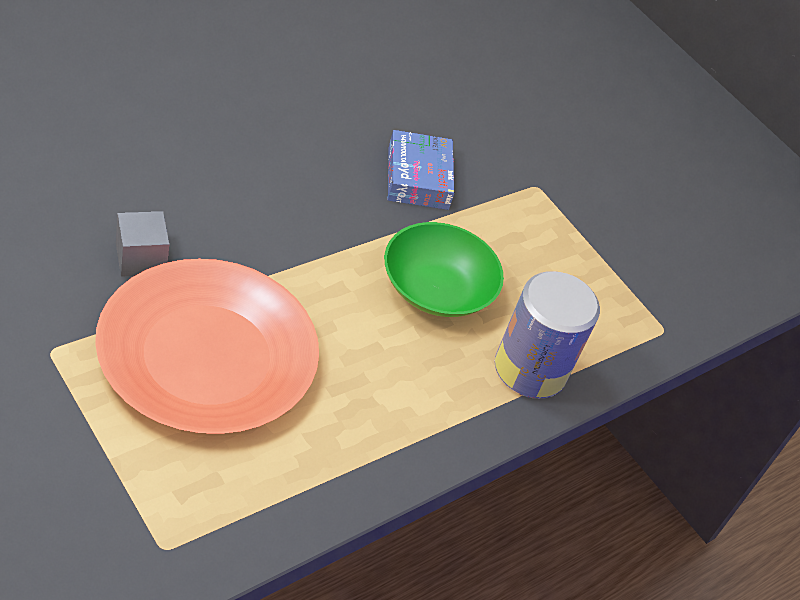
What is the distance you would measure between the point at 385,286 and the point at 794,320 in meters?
0.458

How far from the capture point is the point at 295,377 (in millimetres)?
1191

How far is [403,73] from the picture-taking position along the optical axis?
1536 millimetres

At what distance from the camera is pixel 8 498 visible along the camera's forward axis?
3.508 feet

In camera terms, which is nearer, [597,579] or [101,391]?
[101,391]

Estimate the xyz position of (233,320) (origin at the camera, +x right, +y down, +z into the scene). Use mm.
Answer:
(-159, 20, 1234)

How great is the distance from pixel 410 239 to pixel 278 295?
0.530ft

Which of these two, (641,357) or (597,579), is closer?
(641,357)

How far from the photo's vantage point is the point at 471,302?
1.307m

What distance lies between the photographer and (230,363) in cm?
120.1

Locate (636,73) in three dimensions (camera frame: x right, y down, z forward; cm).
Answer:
(29.8, -28.5, 163.1)

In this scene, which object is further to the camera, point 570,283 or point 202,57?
point 202,57

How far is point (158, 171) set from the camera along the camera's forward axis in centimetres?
134.8

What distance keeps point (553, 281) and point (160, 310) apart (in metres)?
0.370

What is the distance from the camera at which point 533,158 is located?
58.44 inches

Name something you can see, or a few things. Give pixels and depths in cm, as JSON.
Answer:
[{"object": "bowl", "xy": [443, 269], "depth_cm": 133.5}, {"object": "plate", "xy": [207, 346], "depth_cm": 120.8}]

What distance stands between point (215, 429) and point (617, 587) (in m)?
0.951

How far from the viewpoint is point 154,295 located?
1224 mm
